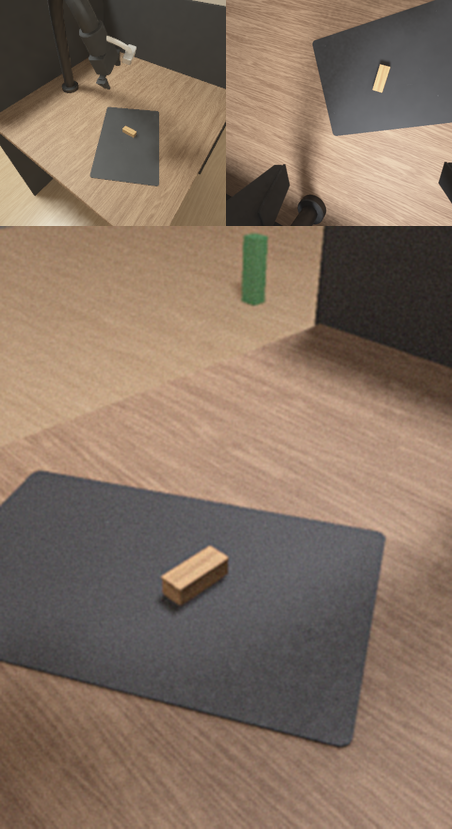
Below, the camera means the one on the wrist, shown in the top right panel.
more remote of the block at pixel 381,78 and point 370,217 = Point 370,217
more remote of point 372,30 and point 241,8 = Point 241,8
more remote of point 232,87 and point 405,121 = Point 232,87
more remote of point 226,83 and point 361,78 = Point 226,83
measured distance point 405,121 to the block at pixel 381,78 = 12 cm
point 361,78 / point 226,83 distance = 44 cm
